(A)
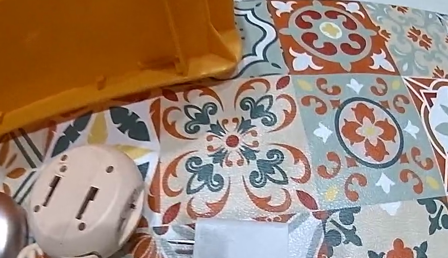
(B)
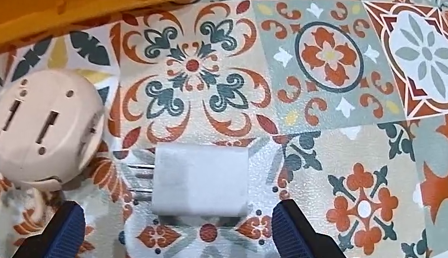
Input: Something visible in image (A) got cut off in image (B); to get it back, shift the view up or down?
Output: up
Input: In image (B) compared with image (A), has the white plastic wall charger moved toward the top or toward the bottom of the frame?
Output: toward the top
